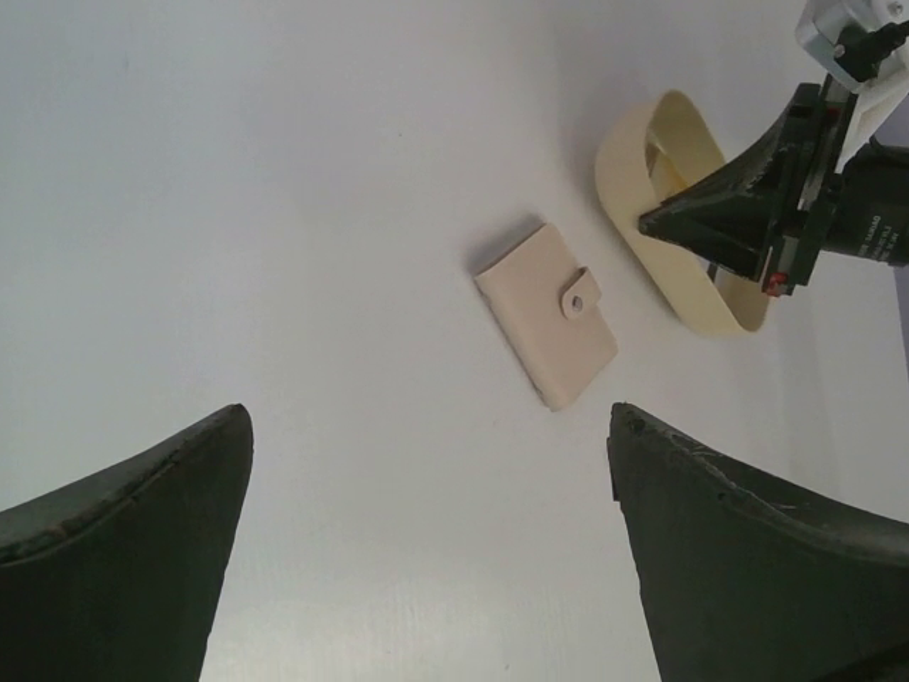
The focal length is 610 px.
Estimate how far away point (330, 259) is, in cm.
33.4
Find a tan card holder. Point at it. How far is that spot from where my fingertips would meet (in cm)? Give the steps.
Where the fingertips would meet: at (428, 416), depth ≈ 14.9 cm
Tan card holder: at (539, 290), depth ≈ 40.0 cm
Forward = object depth - fingertip depth = 40.0 - 14.9 = 25.1 cm
Right of the fingertips ≈ 7.0 cm
Down from the fingertips ≈ -5.2 cm
Distance = √(forward² + right² + down²) = √(25.1² + 7.0² + (-5.2)²) = 26.6 cm
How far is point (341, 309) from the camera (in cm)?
33.5
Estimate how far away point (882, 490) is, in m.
0.65
